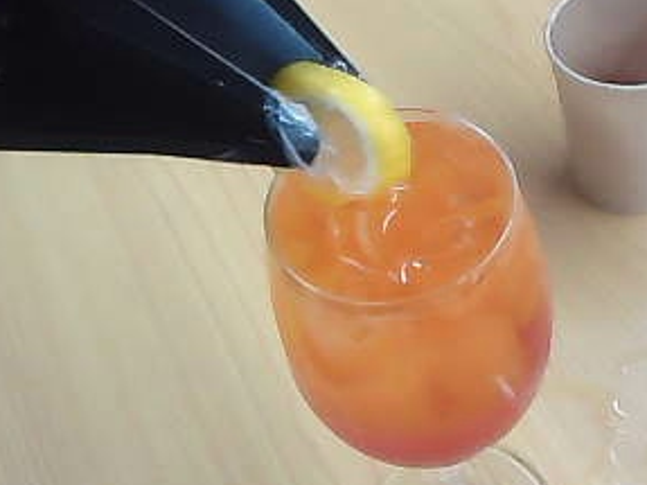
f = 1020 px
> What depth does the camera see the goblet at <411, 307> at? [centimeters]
It's about 23.8 centimeters away.
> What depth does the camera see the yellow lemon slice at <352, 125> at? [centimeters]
It's about 26.2 centimeters away.
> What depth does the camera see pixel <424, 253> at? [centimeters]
It's about 24.7 centimeters away.
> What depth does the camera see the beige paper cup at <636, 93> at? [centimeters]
It's about 41.1 centimeters away.
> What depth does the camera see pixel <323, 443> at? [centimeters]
It's about 44.4 centimeters away.
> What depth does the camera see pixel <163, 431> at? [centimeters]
It's about 46.3 centimeters away.
